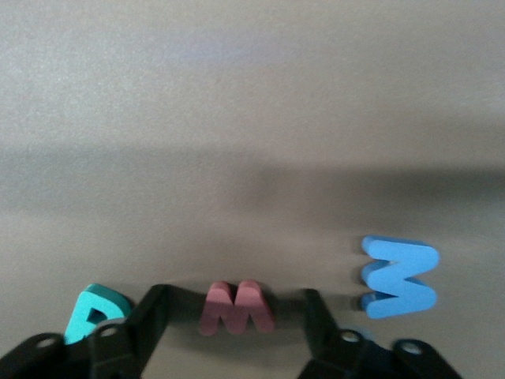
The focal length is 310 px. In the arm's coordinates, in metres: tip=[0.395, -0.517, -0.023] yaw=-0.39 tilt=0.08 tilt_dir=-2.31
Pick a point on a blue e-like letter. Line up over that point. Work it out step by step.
Blue e-like letter: at (400, 294)
Going straight down, the gripper lands at: (235, 308)
Offset right in the picture ~ 0.078 m
Offset up in the picture ~ 0.019 m
Picture right, in the arm's axes = (cos(yaw), sin(yaw)) = (cos(-0.39), sin(-0.39)) = (0.925, -0.380)
Picture up, in the arm's axes = (-sin(yaw), cos(yaw)) = (0.380, 0.925)
Move = offset right * picture right + offset up * picture up = 0.078 * (0.925, -0.380) + 0.019 * (0.380, 0.925) = (0.079, -0.012) m
Goal = tip + move = (0.395, -0.517) + (0.079, -0.012) = (0.474, -0.529) m
Length of the move = sqrt(0.079**2 + (-0.012)**2) = 0.080 m
Lined up before moving (within 0.02 m)? 0.080 >= 0.02, so no
